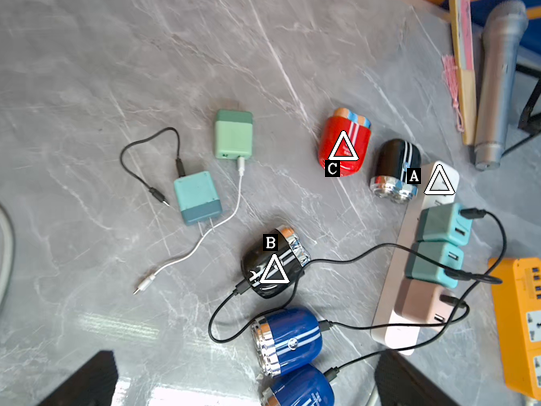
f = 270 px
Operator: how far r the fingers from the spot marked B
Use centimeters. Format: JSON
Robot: {"answer_cm": 18.4}
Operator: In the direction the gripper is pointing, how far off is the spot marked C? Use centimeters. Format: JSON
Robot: {"answer_cm": 24.6}
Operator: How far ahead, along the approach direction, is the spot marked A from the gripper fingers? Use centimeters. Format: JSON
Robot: {"answer_cm": 25.8}
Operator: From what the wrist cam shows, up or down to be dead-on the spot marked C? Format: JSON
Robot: {"answer": "up"}
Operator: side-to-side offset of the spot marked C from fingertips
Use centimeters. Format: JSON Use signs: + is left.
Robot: {"left_cm": -10.8}
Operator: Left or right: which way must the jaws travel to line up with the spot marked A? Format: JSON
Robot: {"answer": "right"}
